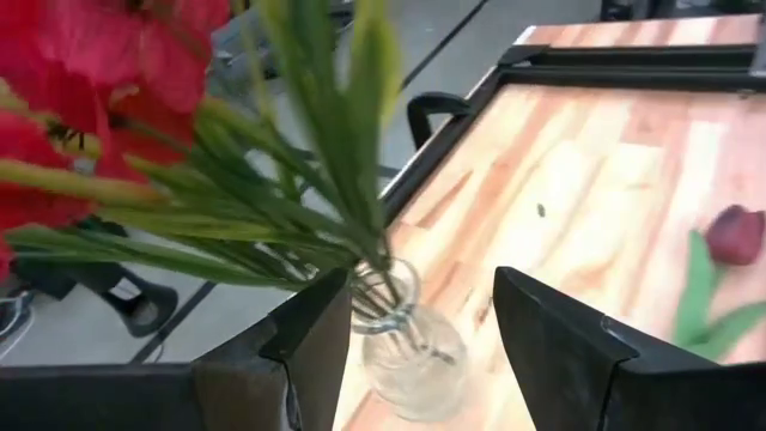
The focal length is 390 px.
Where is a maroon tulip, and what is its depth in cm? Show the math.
Pixel: (735, 231)
Endpoints: (729, 263), (739, 204)
Apparent size = √((739 - 729)² + (263 - 204)²) = 60 px
Actual size ≈ 4.5 cm
Distance = focal length × actual size / apparent size = 390 × 4.5 / 60 = 29.2 cm
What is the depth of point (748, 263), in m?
0.29
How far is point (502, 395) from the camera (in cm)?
28.8
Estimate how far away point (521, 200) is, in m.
0.42
